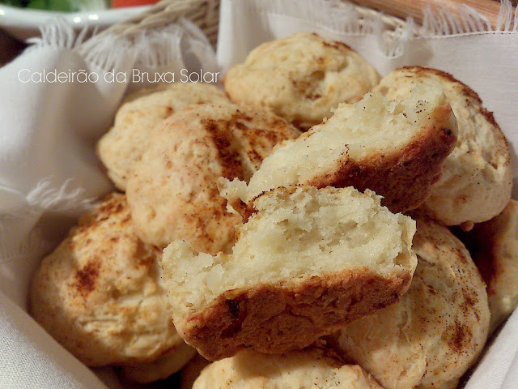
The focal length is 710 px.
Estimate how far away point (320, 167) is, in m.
0.18
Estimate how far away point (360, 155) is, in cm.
18.3
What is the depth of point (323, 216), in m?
0.18
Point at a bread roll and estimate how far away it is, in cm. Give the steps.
Pixel: (290, 271)
Opposite edges: (174, 315), (412, 228)
Span in the image = √((412 - 174)² + (315 - 228)²) = 253 px
Actual span ≈ 6.2 cm
Distance = focal length × actual span / span in the image = 710 × 6.2 / 253 = 17.4 cm
